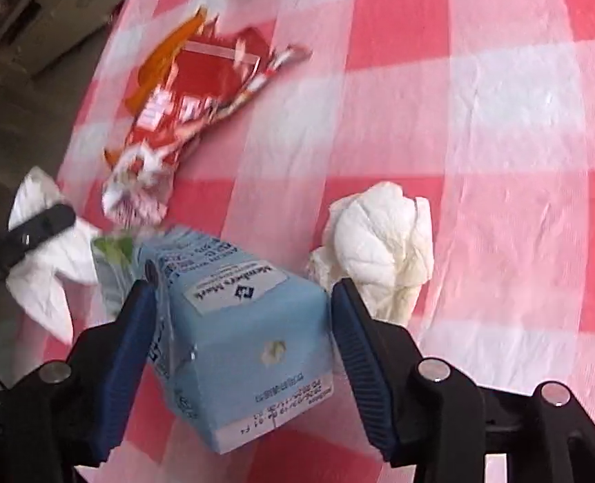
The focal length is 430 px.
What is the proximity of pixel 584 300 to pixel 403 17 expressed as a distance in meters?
0.154

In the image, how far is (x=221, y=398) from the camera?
10.8 centimetres

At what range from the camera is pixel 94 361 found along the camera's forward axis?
80 mm

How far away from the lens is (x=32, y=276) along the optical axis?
0.226 meters

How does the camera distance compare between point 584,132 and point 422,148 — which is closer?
point 584,132

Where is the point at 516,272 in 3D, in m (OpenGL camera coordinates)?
(0.076, -0.013, -0.134)

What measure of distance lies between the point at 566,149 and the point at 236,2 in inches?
9.78

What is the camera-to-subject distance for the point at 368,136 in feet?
0.606

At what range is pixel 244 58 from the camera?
0.232 m

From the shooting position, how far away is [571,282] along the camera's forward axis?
4.73 inches

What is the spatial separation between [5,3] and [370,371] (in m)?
2.429

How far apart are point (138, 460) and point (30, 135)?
226.0 centimetres

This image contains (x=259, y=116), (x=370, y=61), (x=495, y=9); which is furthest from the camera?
(x=259, y=116)

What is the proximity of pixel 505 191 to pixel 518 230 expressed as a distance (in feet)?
0.051

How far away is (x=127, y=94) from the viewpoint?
335 millimetres

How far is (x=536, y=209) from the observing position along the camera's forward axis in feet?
0.438

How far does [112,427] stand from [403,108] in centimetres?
16.4

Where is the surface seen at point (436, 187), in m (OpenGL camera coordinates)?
(0.055, 0.020, -0.160)

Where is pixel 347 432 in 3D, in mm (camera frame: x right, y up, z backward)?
(21, -75, -154)

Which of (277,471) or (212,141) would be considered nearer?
(277,471)

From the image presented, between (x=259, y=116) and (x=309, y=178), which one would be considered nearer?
(x=309, y=178)

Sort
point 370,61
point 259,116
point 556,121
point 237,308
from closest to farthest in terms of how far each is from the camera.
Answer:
point 237,308 → point 556,121 → point 370,61 → point 259,116

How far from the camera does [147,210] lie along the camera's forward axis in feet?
0.760
